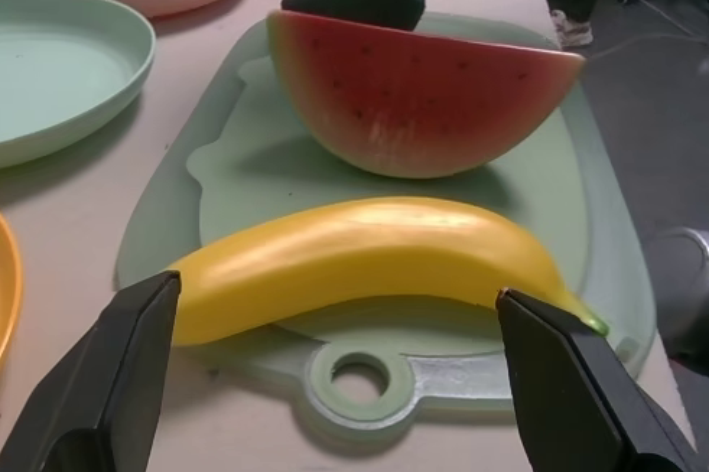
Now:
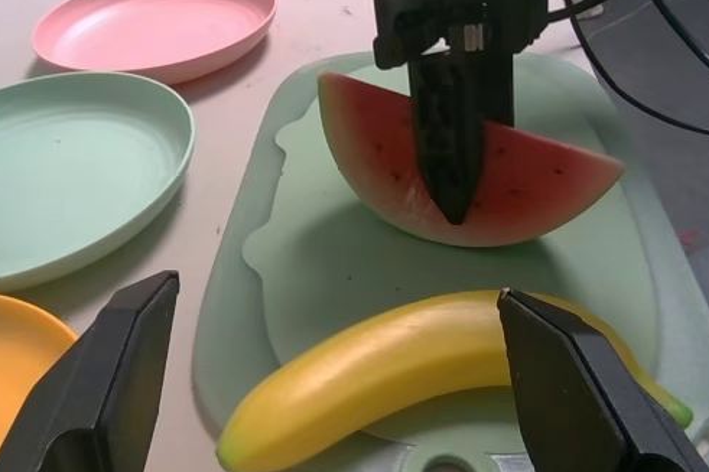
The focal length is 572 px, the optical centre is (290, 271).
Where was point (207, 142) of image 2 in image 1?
[169, 70]
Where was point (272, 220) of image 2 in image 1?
[222, 140]
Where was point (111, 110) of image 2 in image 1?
[77, 32]
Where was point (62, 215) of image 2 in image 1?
[10, 119]
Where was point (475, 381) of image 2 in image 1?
[397, 283]
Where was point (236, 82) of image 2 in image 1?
[208, 22]
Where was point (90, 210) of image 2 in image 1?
[39, 116]
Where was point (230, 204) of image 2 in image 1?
[183, 124]
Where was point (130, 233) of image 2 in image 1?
[74, 133]
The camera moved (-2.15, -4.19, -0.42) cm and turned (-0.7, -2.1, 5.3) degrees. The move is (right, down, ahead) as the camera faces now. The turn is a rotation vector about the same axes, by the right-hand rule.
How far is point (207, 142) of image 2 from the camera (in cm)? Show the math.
Match in image 1: (169, 70)
Lens distortion: small
With the camera's turn undone = (169, 70) rotated by (0.7, 2.1, -5.3) degrees = (172, 75)
Disparity in y = 75 - 142 = -67 px
Pixels from centre = 75 - 271 = -196 px
Depth = (focal length * move down - pixels from centre * move ahead) / disparity = (572 * (-4.19) - (-196) * (-0.42)) / (-67) = (-2396.68 - 82.32) / (-67) = -2479 / (-67) = 37.0 cm
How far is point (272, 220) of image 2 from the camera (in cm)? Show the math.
Match in image 1: (222, 140)
Lens distortion: small
With the camera's turn undone = (222, 140) rotated by (0.7, 2.1, -5.3) degrees = (231, 139)
Disparity in y = 139 - 220 = -81 px
Pixels from centre = 139 - 271 = -132 px
Depth = (focal length * move down - pixels from centre * move ahead) / disparity = (572 * (-4.19) - (-132) * (-0.42)) / (-81) = (-2396.68 - 55.44) / (-81) = -2452.12 / (-81) = 30.3 cm
